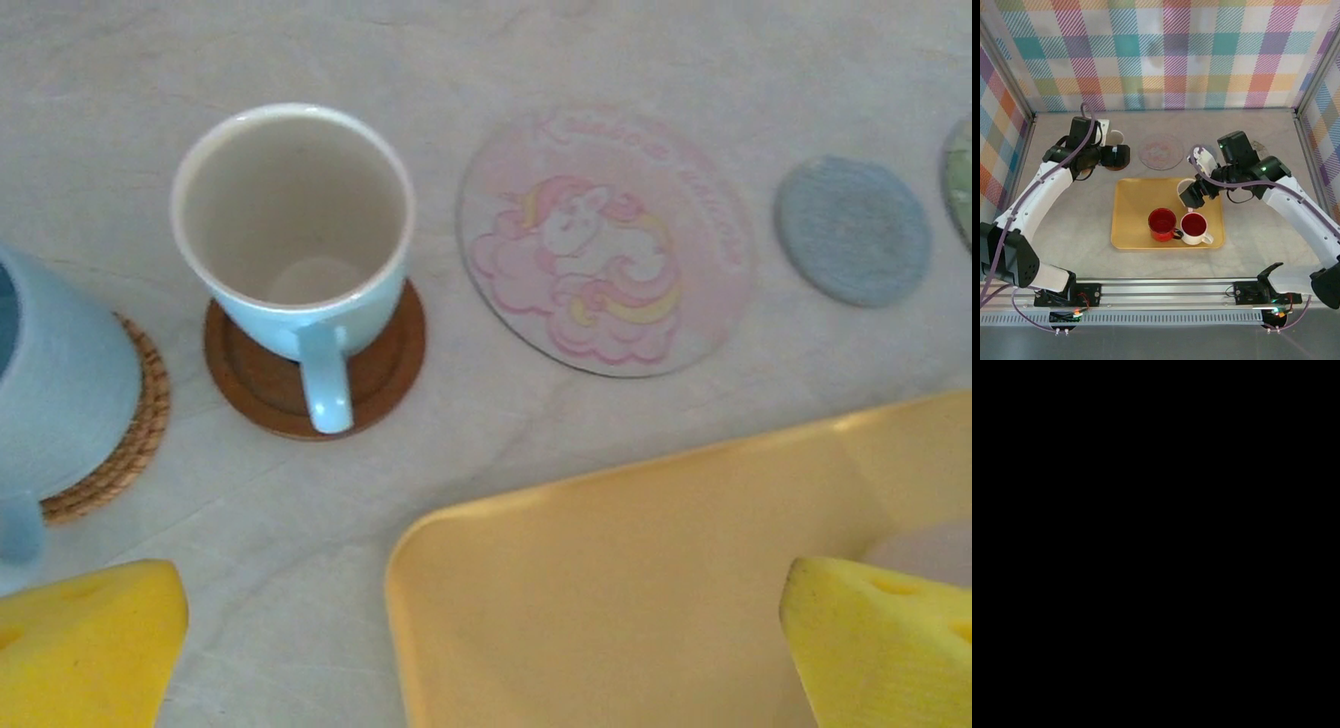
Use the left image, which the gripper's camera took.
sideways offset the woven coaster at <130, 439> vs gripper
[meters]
Approximately 0.162m to the left.
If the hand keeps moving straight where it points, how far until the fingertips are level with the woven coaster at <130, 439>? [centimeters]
The woven coaster at <130, 439> is 16.5cm ahead.
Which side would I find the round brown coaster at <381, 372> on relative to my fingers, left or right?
Looks like left.
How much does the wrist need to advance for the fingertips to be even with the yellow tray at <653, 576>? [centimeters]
15.3cm.
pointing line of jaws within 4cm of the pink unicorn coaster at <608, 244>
no
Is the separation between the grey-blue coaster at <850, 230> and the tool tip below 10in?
no
